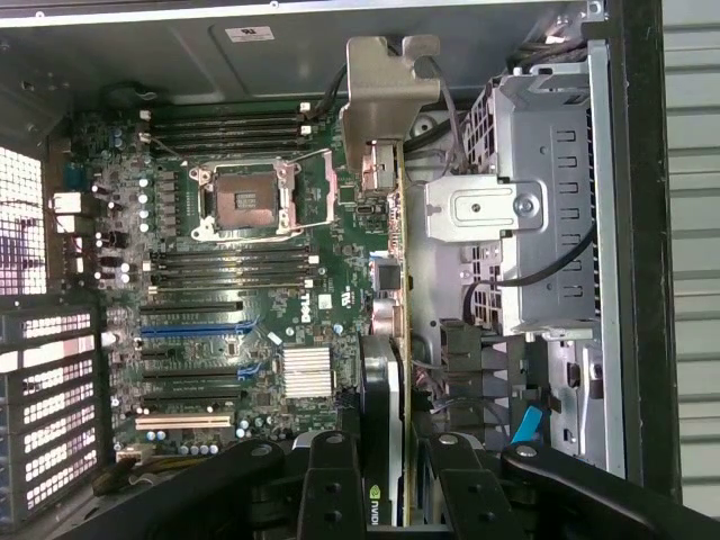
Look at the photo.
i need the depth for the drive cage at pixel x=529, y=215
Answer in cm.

about 32.4 cm

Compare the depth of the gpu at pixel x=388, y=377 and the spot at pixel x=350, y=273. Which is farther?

the spot at pixel x=350, y=273

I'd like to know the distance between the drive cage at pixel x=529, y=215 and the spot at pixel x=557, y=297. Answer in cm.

about 6.4 cm

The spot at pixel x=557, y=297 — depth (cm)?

about 32.3 cm

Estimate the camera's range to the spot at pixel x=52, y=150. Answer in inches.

about 15.0 in

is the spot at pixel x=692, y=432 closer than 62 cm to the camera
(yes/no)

yes

